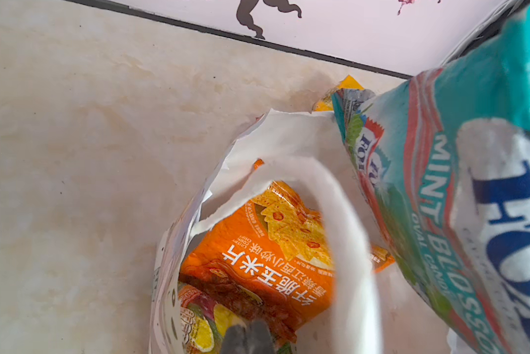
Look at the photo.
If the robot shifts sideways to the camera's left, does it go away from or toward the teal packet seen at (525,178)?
Away from.
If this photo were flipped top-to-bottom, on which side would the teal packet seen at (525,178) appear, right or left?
Right.
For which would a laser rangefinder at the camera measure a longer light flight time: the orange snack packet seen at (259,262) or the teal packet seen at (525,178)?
The orange snack packet.
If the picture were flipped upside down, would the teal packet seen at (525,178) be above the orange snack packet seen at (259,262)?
No.
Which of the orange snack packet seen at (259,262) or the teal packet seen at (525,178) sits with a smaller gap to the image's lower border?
The orange snack packet.
